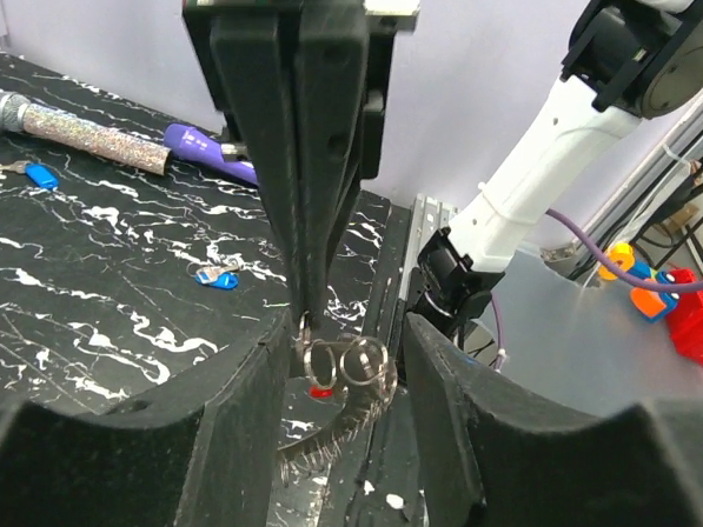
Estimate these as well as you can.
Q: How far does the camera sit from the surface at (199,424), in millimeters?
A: ~62 mm
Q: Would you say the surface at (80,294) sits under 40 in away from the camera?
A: yes
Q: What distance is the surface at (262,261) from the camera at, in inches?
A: ~23.4 in
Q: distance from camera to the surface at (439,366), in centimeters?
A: ~9.5 cm
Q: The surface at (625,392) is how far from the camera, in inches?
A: ~25.1 in
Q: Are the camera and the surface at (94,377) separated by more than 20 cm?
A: yes
